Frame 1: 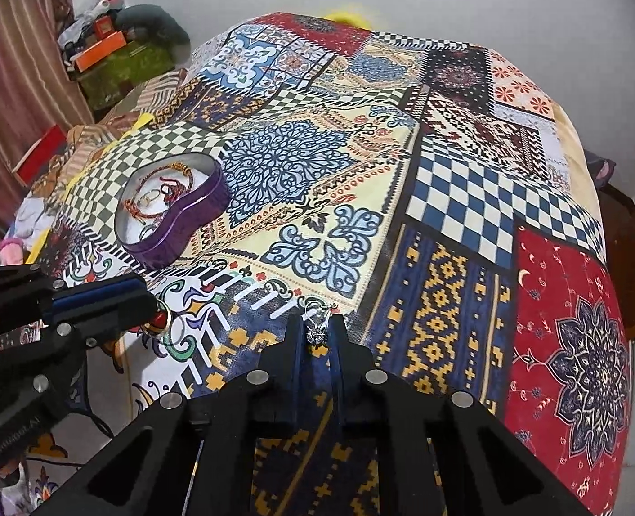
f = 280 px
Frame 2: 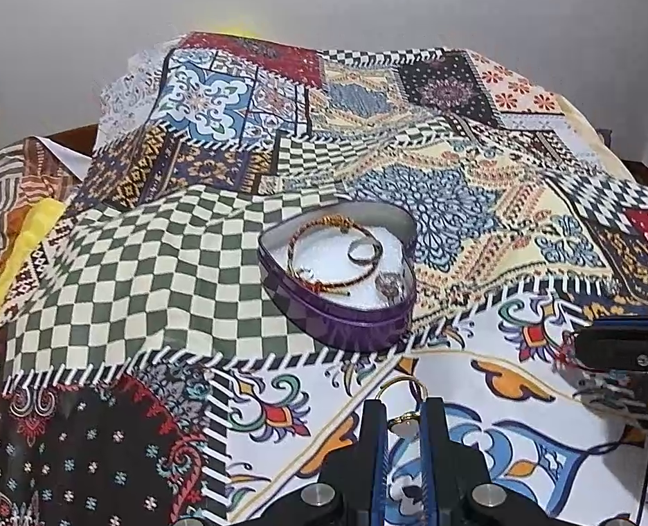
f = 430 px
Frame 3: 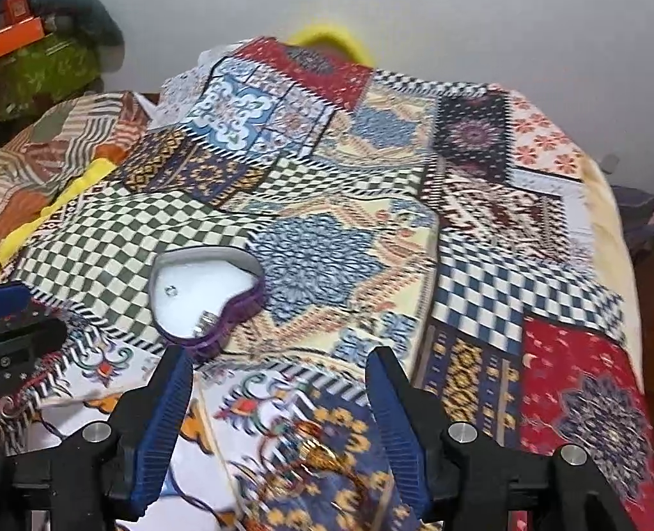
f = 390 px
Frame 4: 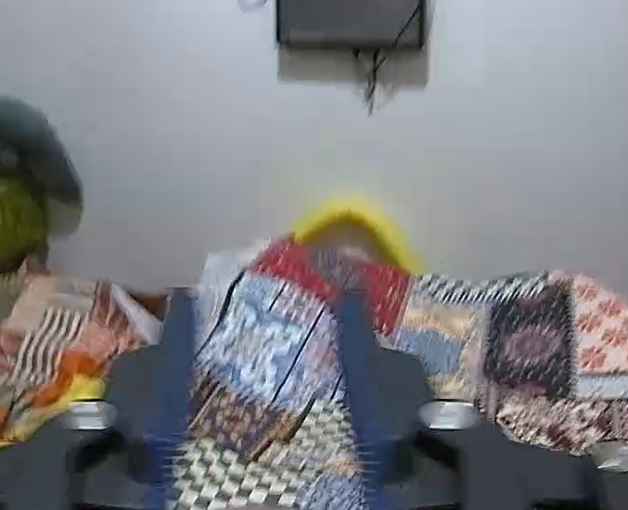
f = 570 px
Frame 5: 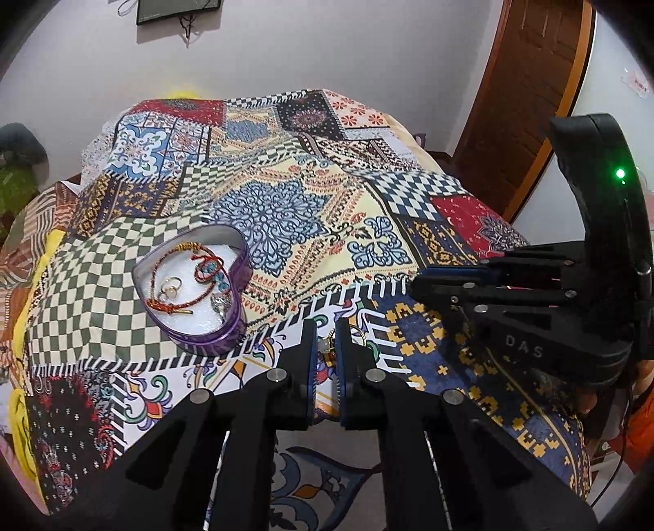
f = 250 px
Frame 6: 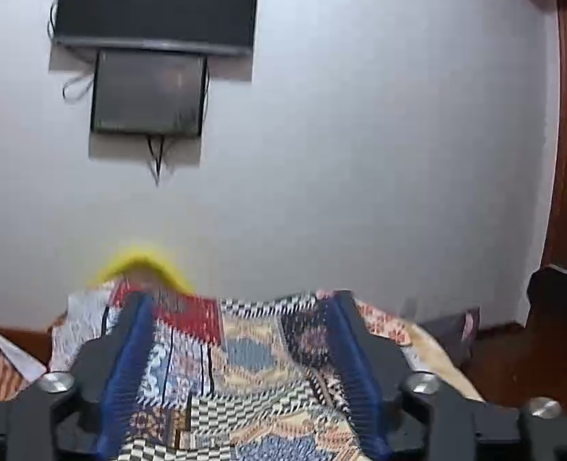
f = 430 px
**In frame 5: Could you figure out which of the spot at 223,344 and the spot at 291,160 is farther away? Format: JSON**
{"value": "spot at 291,160"}

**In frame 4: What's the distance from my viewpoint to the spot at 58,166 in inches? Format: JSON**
{"value_in": 65.2}

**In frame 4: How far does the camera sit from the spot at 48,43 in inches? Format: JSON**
{"value_in": 64.6}

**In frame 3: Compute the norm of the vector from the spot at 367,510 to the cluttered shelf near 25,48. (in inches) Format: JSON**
{"value_in": 64.4}

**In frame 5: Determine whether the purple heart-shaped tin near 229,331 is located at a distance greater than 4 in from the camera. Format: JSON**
{"value": true}

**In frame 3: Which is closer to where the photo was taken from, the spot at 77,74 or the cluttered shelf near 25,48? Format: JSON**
{"value": "cluttered shelf near 25,48"}

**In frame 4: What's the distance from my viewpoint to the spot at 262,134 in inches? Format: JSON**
{"value_in": 63.1}

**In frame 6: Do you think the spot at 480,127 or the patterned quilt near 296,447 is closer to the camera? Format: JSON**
{"value": "patterned quilt near 296,447"}

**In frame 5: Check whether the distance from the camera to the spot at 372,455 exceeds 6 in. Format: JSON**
{"value": false}

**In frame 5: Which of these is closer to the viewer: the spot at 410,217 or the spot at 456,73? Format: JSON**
{"value": "spot at 410,217"}

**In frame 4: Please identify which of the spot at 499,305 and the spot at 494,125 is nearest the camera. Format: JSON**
{"value": "spot at 499,305"}

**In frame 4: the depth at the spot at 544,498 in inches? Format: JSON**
{"value_in": 3.0}

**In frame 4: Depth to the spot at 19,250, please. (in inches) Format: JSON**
{"value_in": 67.1}

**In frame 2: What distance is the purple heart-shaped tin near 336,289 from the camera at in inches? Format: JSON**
{"value_in": 9.4}

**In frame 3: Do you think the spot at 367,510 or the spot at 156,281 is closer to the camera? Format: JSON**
{"value": "spot at 367,510"}

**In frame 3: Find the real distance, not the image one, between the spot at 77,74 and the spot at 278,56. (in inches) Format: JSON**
{"value_in": 48.0}

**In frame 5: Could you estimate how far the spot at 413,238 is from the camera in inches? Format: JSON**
{"value_in": 8.5}

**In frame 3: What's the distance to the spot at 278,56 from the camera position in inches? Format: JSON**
{"value_in": 25.6}

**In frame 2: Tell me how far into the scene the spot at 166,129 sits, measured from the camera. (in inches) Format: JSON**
{"value_in": 17.0}

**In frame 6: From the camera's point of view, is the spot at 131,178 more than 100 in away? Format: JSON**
{"value": false}

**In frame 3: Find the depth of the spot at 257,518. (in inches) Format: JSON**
{"value_in": 6.9}

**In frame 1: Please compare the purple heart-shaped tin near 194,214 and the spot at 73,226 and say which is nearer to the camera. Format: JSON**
{"value": "purple heart-shaped tin near 194,214"}

